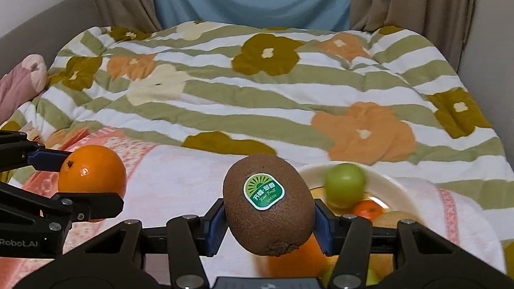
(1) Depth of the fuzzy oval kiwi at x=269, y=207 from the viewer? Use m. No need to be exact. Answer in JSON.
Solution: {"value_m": 0.12}
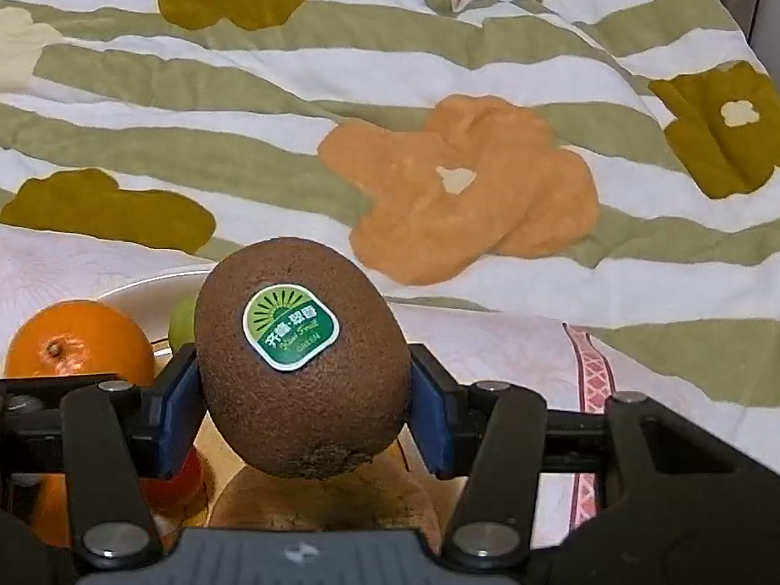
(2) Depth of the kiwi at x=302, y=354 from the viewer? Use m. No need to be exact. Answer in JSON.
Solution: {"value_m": 0.12}
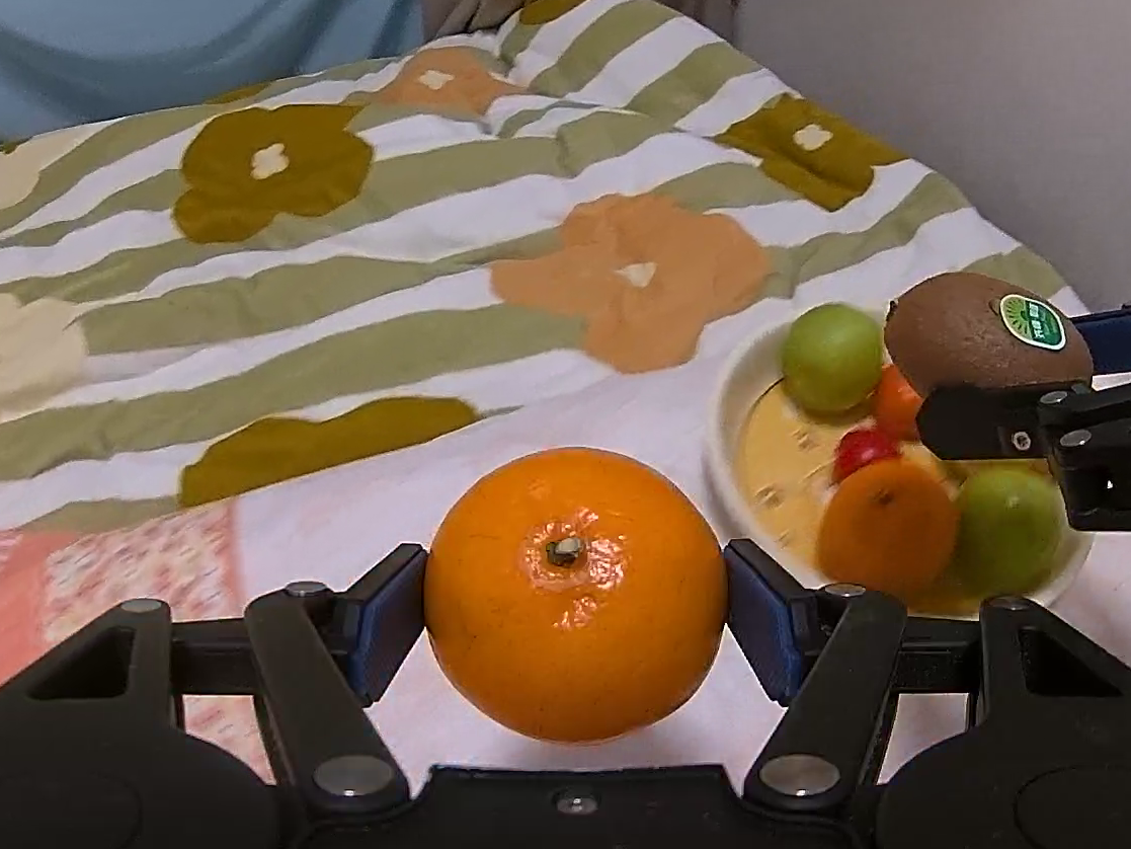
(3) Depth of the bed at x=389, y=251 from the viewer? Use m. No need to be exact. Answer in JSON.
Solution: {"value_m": 0.77}
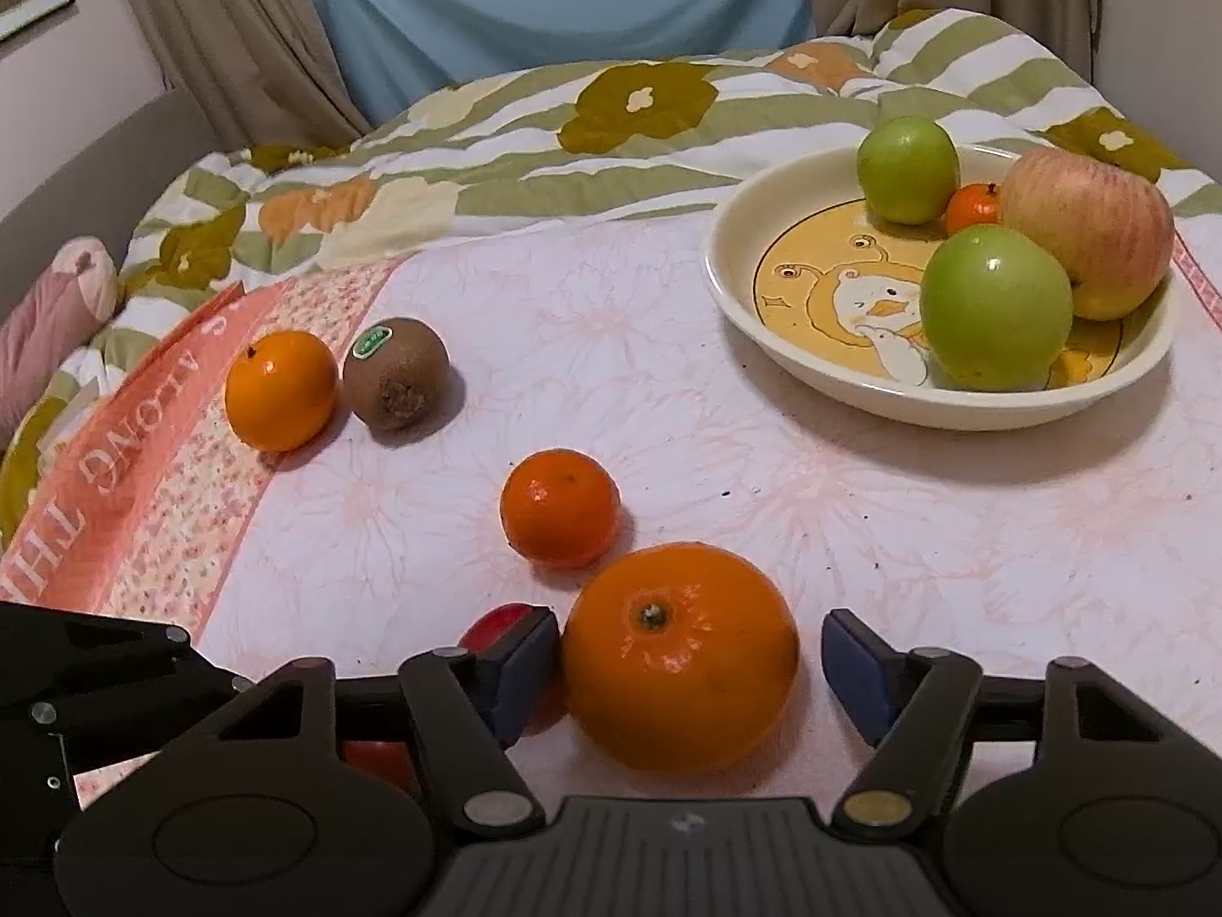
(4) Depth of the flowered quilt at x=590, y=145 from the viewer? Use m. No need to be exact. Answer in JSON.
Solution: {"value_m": 0.85}
